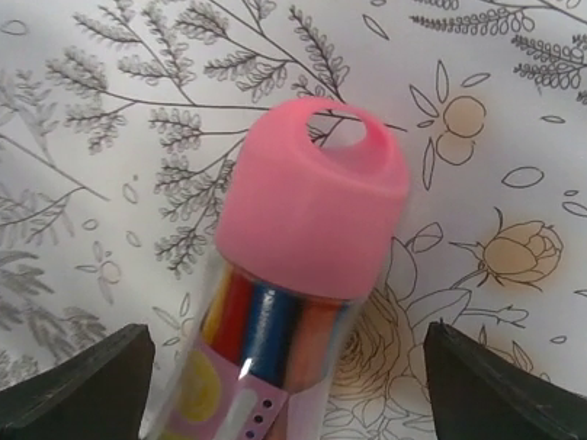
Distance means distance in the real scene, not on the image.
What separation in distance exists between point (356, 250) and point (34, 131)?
0.424ft

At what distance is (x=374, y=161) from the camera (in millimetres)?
147

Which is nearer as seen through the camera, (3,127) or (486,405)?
(486,405)

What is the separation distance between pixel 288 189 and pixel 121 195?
3.26 inches

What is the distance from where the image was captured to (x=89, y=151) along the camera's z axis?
0.634 ft

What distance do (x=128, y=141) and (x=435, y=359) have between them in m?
0.117

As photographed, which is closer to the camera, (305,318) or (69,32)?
(305,318)

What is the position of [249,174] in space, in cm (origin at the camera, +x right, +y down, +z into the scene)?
(-1.0, -1.0, 13.7)

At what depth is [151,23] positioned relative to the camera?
0.178 meters

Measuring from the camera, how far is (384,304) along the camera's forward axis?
0.164m

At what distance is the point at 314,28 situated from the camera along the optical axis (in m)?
0.160

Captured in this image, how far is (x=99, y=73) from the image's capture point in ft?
0.614

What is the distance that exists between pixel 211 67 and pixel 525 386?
0.124 meters

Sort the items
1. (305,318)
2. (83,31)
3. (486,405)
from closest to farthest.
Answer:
(486,405) < (305,318) < (83,31)

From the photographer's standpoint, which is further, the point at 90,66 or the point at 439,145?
the point at 90,66

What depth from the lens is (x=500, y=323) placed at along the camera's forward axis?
153 mm

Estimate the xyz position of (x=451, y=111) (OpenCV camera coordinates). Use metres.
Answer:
(0.041, -0.028, 0.150)

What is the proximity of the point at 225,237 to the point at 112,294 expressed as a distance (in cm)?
7.8

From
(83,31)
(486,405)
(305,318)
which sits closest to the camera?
(486,405)

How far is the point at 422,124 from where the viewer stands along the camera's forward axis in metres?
0.153

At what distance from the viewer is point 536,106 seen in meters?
0.143

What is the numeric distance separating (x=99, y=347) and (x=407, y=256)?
85 mm

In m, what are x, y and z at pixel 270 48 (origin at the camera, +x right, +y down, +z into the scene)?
(-0.006, -0.048, 0.165)
